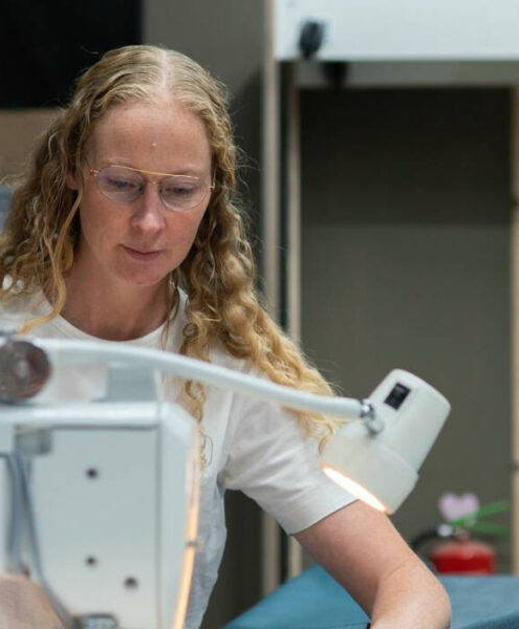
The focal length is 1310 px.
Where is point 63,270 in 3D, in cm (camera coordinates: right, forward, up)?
(-27, 179, 6)

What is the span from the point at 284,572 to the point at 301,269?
2.98 ft

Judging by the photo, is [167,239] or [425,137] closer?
[167,239]

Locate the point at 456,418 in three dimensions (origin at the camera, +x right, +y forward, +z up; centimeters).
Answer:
(56, 369, -29)

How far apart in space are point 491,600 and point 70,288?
0.77m

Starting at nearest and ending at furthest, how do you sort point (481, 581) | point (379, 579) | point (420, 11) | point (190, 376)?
1. point (190, 376)
2. point (379, 579)
3. point (481, 581)
4. point (420, 11)

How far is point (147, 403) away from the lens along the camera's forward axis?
44.1 inches

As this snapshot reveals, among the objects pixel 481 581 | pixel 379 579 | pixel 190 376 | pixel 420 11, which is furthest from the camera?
pixel 420 11

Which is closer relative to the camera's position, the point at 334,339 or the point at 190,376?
the point at 190,376

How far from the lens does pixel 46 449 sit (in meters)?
1.08

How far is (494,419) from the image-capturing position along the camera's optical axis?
12.1ft

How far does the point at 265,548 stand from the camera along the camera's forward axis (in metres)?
3.23

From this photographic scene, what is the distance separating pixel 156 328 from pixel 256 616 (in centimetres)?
41

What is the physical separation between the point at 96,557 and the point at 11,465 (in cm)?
10

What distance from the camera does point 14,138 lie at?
13.0 feet

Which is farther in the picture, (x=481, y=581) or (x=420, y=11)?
(x=420, y=11)

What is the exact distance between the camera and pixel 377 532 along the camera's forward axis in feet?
5.45

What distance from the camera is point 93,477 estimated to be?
3.54 feet

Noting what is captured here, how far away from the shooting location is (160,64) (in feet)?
5.61

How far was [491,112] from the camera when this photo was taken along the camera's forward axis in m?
3.75

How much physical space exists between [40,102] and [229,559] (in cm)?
151

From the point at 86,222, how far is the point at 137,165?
14 cm

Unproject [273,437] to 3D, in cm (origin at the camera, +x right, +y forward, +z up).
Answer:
(2, 175, -16)
